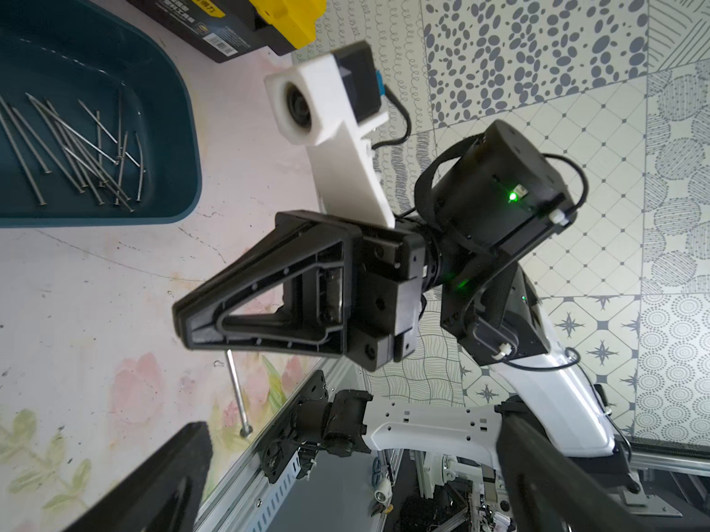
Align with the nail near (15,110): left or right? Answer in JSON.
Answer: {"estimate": "left"}
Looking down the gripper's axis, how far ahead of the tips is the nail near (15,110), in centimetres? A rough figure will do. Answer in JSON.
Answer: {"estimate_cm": 21}
